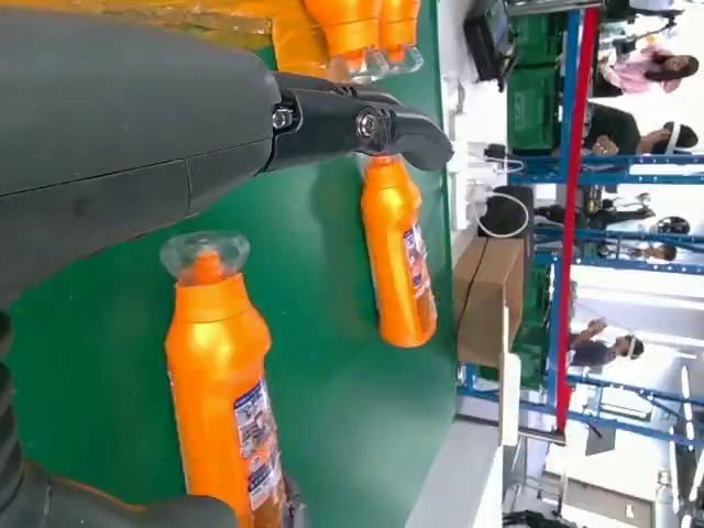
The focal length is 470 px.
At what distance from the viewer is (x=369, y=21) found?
443 millimetres

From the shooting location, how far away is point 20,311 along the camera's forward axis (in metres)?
0.26

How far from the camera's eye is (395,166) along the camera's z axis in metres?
0.56

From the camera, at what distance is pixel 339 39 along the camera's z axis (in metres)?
0.45

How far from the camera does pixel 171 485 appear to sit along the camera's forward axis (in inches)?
14.52

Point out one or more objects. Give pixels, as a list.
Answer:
- cap (207, 254)

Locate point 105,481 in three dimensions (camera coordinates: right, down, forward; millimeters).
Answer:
(-171, 151, 316)

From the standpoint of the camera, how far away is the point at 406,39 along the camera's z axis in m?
0.53

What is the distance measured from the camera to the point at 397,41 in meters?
0.52

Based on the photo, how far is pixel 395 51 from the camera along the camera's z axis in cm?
53.1
